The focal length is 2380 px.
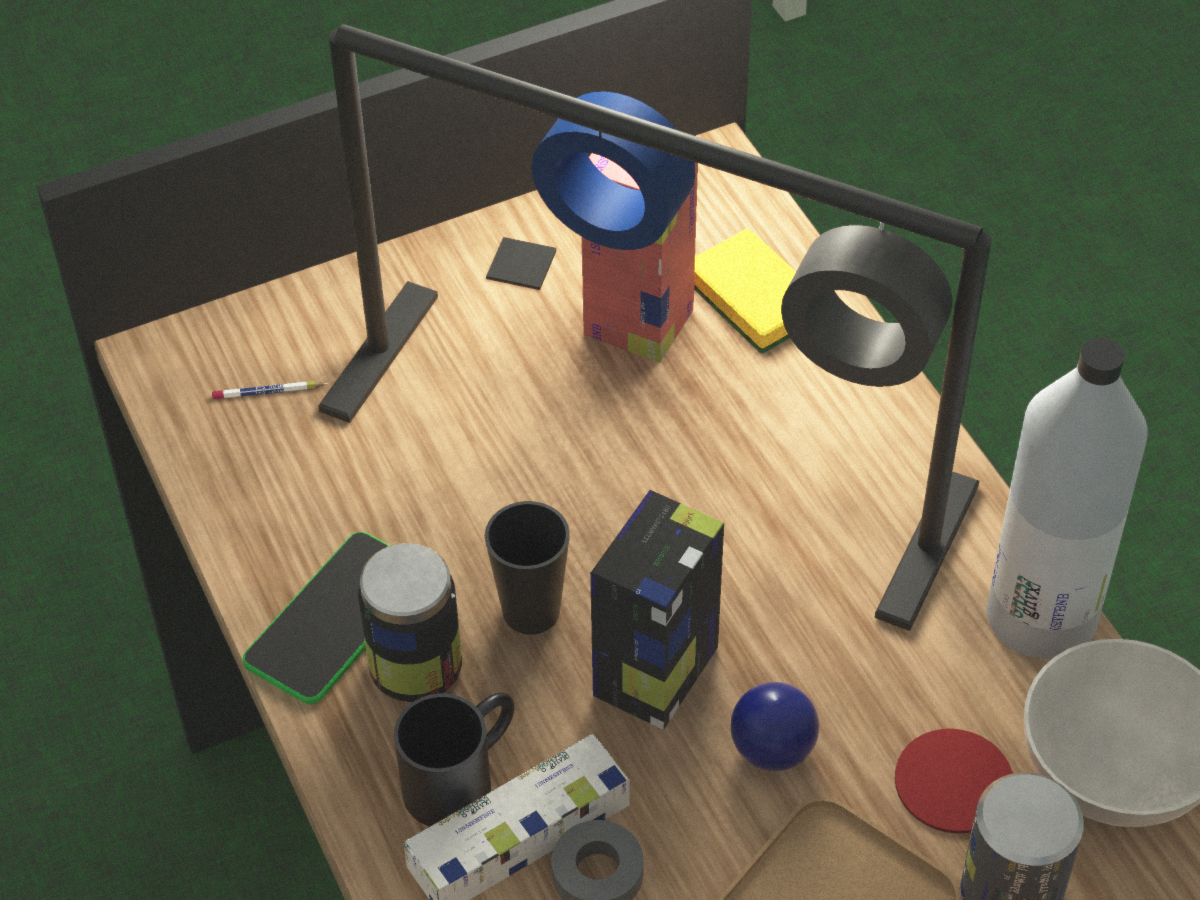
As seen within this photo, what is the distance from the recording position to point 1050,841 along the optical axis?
163.4cm

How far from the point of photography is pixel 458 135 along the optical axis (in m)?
2.098

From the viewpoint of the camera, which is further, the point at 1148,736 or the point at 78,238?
the point at 78,238

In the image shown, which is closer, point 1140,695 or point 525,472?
point 1140,695

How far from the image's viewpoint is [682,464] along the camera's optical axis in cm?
198.8

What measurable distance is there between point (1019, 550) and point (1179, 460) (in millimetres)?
1134

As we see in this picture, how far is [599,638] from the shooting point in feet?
5.825

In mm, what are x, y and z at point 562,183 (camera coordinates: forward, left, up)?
(1810, 29, 203)

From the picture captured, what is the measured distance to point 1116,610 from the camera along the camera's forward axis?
2.711 m

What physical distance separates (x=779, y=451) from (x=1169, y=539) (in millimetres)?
938

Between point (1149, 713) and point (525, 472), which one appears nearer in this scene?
point (1149, 713)

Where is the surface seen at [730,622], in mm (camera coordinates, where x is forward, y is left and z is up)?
(1886, -104, -137)

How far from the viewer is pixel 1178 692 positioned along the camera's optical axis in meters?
1.797

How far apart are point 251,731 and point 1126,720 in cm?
112.9

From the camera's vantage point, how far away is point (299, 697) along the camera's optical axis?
1838 millimetres

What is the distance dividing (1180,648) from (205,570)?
4.060ft

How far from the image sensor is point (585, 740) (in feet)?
5.816
